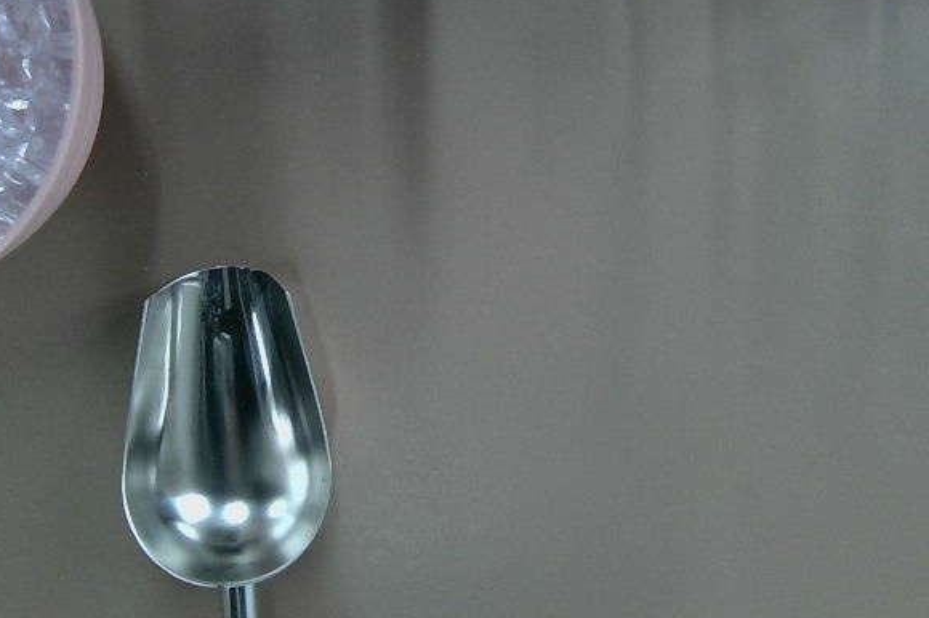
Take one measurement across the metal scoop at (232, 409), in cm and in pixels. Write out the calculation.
Physical size ~ 14.8 cm
Edge pixels: (215, 586), (247, 269)
Size in pixels = sqrt((247 - 215)**2 + (586 - 269)**2) = 319 px
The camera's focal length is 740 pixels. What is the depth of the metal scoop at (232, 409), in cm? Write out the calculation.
Distance from the camera = focal length * physical size / size in pixels = 740 * 14.8 / 319 = 34.3 cm
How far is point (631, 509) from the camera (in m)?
0.390
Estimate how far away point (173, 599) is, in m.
0.389
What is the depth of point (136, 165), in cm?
36.5
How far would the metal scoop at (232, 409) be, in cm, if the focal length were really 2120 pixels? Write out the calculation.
Distance from the camera = focal length * physical size / size in pixels = 2120 * 14.8 / 319 = 98.4 cm
